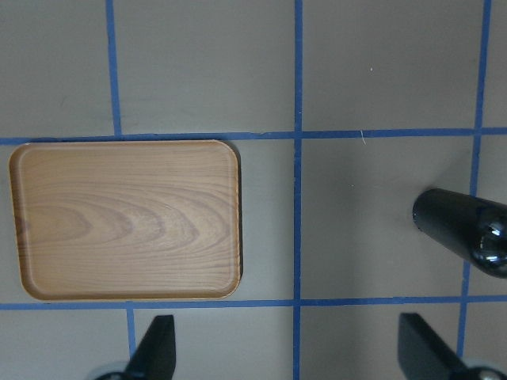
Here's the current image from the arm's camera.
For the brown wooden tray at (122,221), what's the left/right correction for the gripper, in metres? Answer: Left 0.200 m.
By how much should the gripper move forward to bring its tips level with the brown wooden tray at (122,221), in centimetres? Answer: 34.8 cm.
